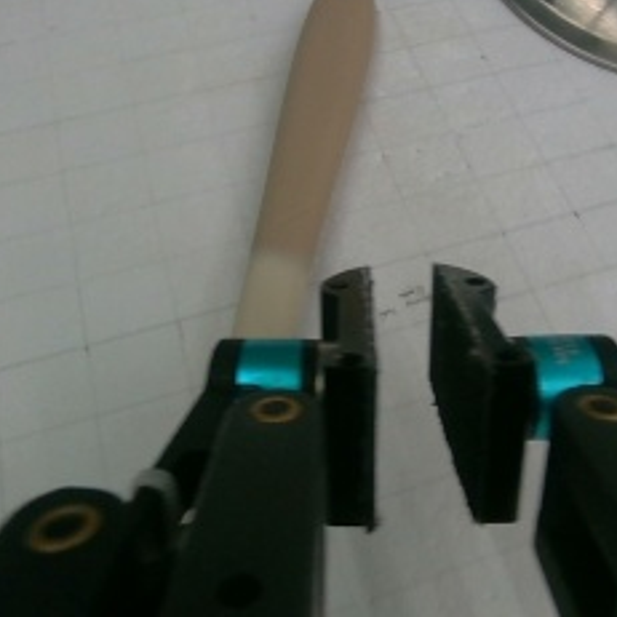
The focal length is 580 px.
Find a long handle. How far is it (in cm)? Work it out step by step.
Pixel: (335, 41)
Opposite edges: (273, 149), (338, 165)
Size in pixels = sqrt((338 - 273)^2 + (165 - 149)^2) = 67 px
Physical size: about 1.9 cm
Distance from the camera = focal length * physical size / size in pixels = 580 * 1.9 / 67 = 16.4 cm
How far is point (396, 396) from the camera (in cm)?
14.7
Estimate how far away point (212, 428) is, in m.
0.076
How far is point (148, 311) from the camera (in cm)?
15.6
